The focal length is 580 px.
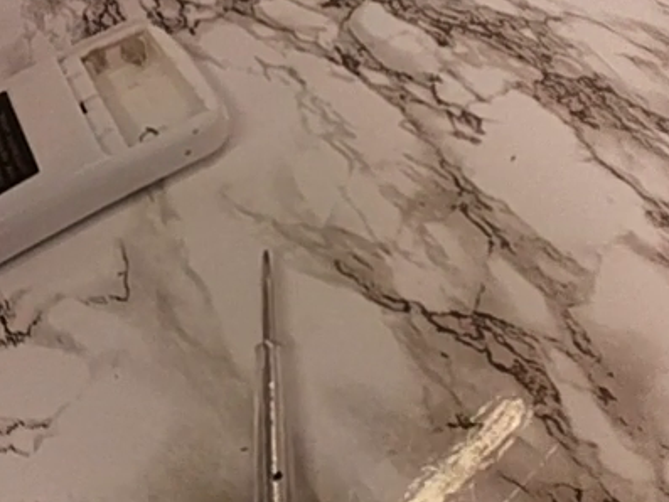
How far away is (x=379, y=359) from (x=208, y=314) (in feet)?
0.13

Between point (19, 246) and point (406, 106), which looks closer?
point (19, 246)

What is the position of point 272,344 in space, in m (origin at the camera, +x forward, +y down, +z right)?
(0.128, 0.021, -0.014)

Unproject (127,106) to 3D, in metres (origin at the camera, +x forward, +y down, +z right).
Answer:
(0.143, -0.038, -0.054)

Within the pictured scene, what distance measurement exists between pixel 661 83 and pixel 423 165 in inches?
4.10

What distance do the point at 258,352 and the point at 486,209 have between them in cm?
6.9

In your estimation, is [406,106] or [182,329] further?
[406,106]

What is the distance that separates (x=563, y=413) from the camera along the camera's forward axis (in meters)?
0.12

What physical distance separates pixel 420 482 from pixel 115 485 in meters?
0.06

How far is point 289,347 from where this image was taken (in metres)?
0.13

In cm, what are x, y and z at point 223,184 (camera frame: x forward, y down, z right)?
(15.0, -1.8, -2.9)

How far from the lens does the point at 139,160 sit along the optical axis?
13.6 centimetres

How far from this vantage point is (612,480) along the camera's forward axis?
0.12 m

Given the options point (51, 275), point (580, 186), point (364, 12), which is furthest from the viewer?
point (364, 12)

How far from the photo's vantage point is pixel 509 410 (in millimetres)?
123

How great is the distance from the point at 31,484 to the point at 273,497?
54 mm

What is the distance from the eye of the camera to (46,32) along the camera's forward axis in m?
0.18

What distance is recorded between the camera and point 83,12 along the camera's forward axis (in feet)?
0.62

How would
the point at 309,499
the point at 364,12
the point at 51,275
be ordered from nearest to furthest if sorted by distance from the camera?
the point at 309,499
the point at 51,275
the point at 364,12

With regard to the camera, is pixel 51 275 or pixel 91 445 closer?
pixel 91 445

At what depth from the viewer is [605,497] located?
4.45 inches

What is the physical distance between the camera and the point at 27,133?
13.4 centimetres

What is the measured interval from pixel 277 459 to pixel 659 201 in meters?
0.13
